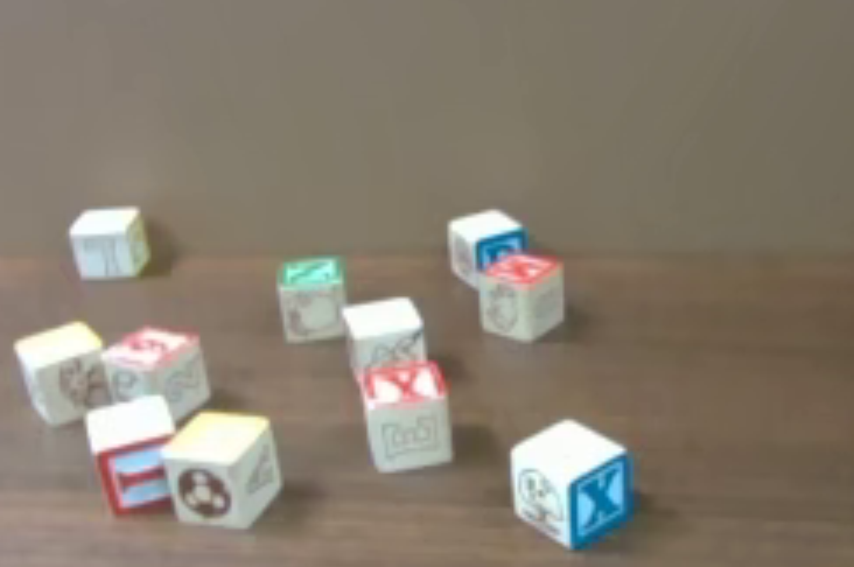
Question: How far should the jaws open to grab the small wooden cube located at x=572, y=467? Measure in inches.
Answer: Side to side, the width of the small wooden cube located at x=572, y=467 is about 1.6 in.

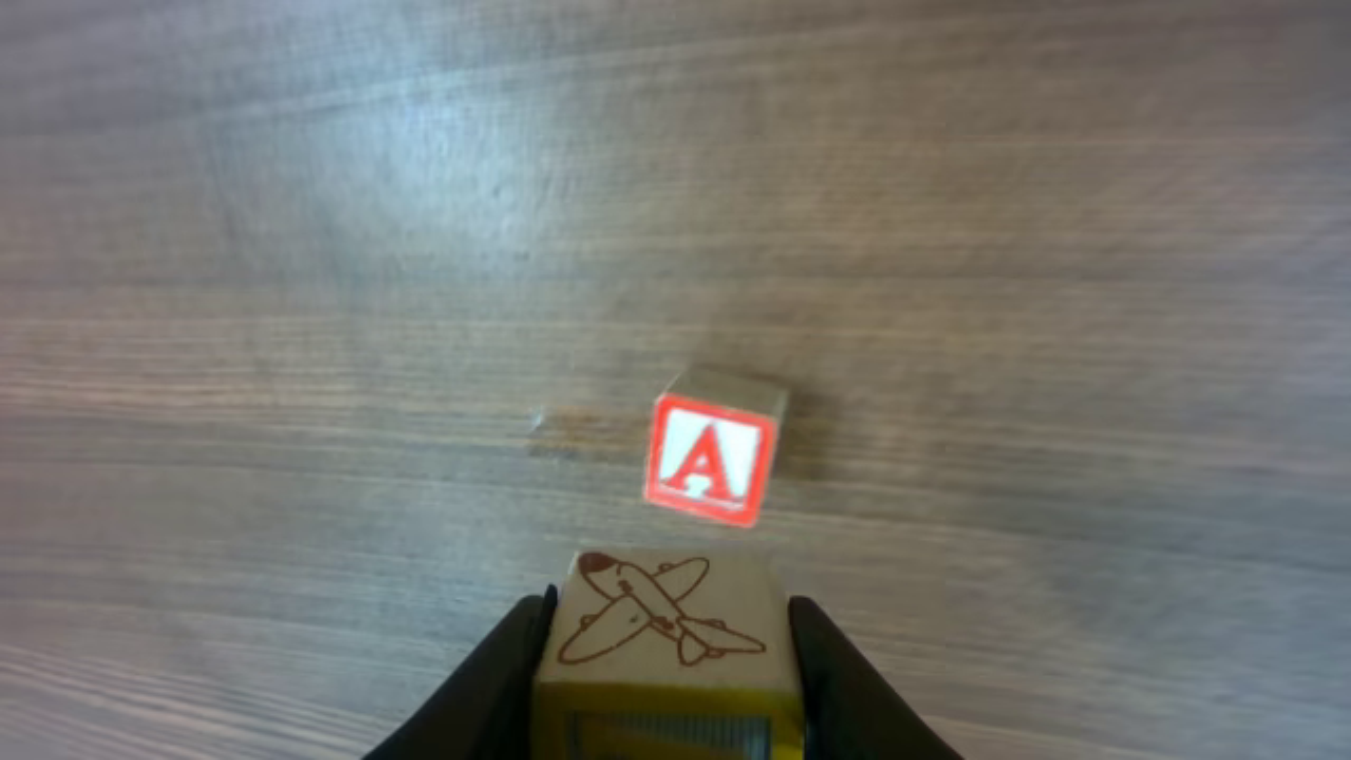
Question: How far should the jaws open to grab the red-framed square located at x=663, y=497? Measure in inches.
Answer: Side to side, the width of the red-framed square located at x=663, y=497 is about 1.2 in.

